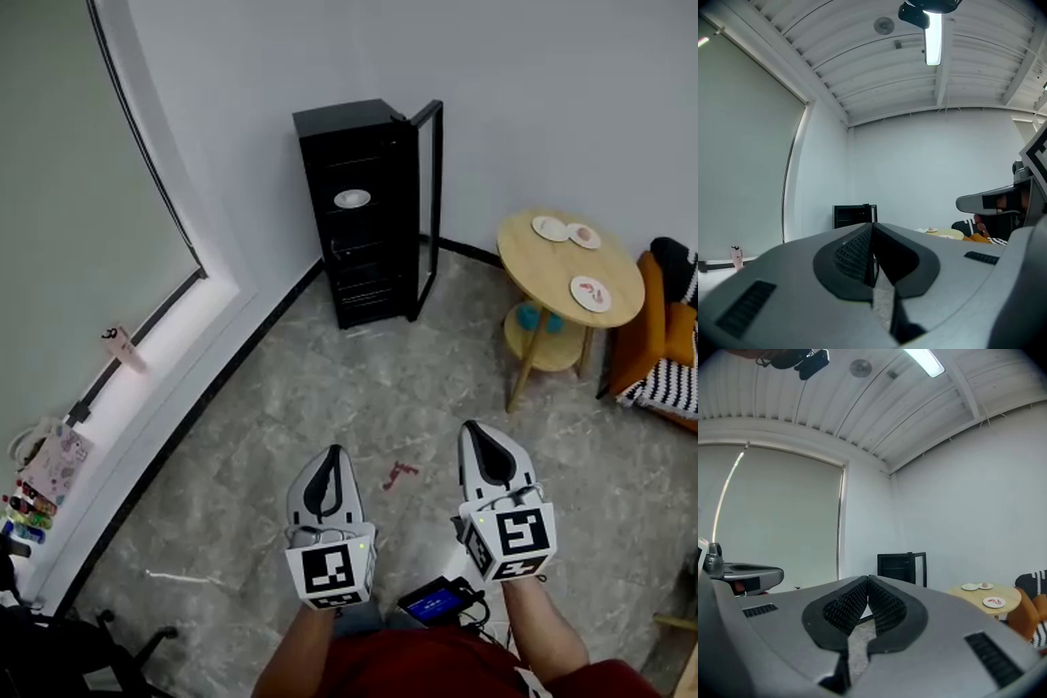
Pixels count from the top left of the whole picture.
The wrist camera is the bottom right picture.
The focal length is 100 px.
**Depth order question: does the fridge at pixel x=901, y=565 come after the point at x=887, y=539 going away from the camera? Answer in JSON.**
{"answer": false}

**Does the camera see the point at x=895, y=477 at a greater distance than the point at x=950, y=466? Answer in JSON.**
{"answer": true}

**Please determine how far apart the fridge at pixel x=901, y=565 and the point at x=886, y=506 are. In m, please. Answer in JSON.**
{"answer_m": 1.23}

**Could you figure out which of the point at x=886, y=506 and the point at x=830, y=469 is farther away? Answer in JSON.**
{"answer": "point at x=886, y=506"}

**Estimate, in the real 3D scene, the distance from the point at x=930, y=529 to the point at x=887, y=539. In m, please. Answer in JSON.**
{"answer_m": 0.77}

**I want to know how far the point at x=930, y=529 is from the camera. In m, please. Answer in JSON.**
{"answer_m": 1.58}

